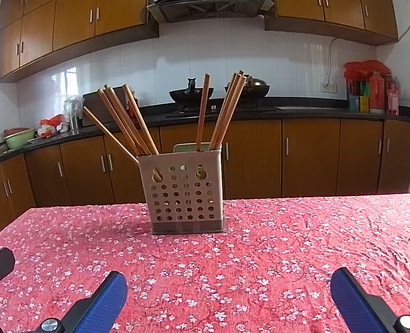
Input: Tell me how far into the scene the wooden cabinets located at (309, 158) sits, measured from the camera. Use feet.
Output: The depth is 4.9 ft.
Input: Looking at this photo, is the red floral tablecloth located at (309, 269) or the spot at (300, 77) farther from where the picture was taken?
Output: It's the spot at (300, 77).
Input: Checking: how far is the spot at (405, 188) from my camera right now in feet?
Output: That's 4.9 ft.
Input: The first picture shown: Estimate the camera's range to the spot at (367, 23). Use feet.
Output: Somewhere near 4.6 ft.
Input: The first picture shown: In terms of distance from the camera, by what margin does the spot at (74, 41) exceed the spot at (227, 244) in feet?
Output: It's 3.8 ft deeper.
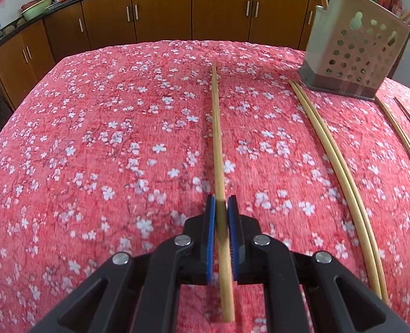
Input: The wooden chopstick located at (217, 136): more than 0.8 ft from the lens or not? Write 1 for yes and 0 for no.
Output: 0
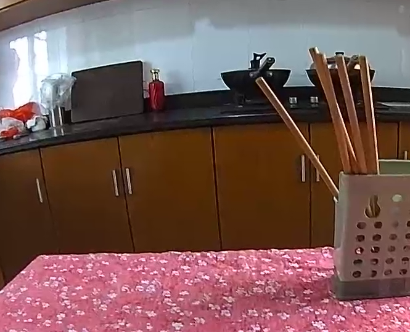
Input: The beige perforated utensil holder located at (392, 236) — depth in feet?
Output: Maybe 1.2 ft.
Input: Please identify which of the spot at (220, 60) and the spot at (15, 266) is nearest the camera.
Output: The spot at (15, 266) sits closer.
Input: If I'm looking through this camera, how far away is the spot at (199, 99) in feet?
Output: Estimated at 6.5 ft.
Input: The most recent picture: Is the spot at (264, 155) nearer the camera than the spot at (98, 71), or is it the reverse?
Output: That's the spot at (264, 155).
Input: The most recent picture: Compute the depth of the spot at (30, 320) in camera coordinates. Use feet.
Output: About 1.3 ft.
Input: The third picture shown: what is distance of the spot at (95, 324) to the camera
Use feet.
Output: About 1.2 ft.
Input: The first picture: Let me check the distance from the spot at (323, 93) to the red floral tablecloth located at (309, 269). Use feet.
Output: 6.6 ft or so.
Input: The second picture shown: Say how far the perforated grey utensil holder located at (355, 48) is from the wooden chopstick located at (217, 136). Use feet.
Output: Just about 0.7 ft.
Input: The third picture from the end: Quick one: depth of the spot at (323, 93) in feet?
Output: The depth is 6.3 ft.
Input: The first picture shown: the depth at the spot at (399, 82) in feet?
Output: That's 5.0 ft.
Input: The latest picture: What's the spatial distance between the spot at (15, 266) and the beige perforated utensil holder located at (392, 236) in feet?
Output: Estimated: 5.9 ft.
